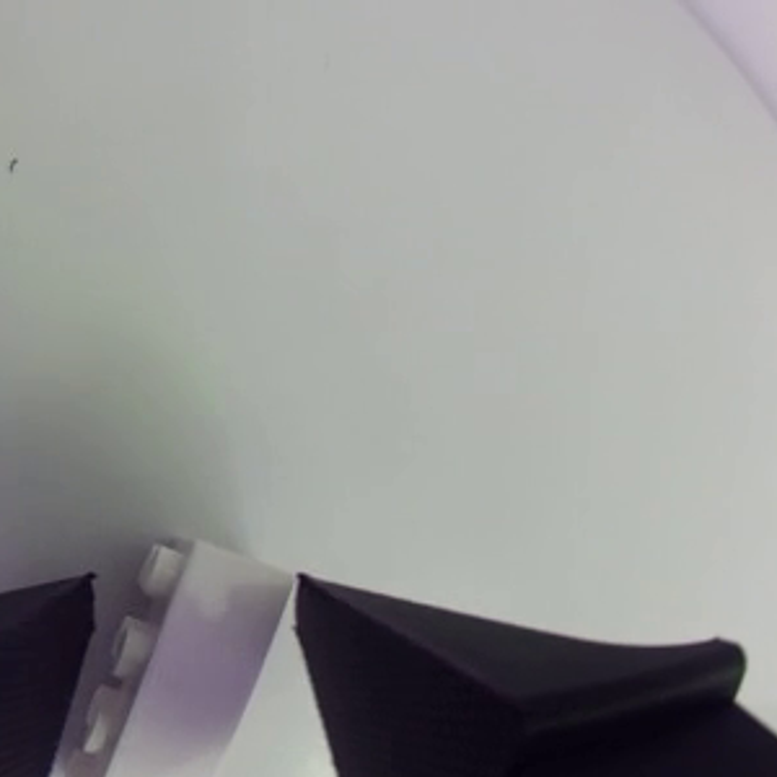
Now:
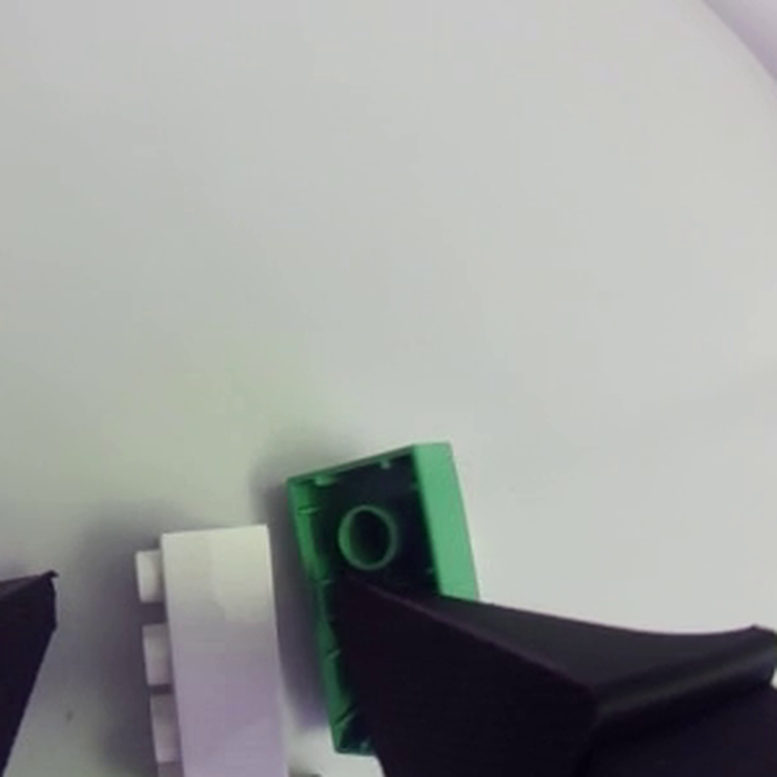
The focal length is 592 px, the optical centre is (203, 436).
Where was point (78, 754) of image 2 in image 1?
out of view
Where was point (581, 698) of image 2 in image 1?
on the gripper
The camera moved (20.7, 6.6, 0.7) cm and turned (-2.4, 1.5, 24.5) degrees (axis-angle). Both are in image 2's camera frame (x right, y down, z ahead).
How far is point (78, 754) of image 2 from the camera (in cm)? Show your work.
Same point in image 1: out of view, so can't triangulate
Depth ≈ 11.9 cm
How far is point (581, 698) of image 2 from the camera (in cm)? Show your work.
Same point in image 1: it moves with the camera, so can't triangulate
Depth ≈ 4.5 cm
